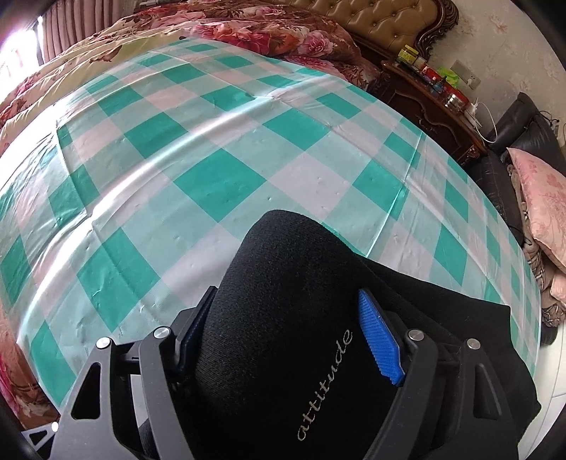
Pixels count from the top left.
Q1. I want to know how far the surface at x=294, y=244 is from the camera. In cm, please. Round it.
A1. 10

Q2. Okay, the checked cloth @ x=212, y=176 versus the pants @ x=283, y=318: which one's closer to the camera?
A2. pants

Q3. Let me check the distance from the pants @ x=283, y=318 to the surface at x=133, y=124. In cm, please. Round it.
A3. 26

Q4. How much more distant than the surface at x=237, y=337 is the surface at x=133, y=124 in cm? Round it.
A4. 11

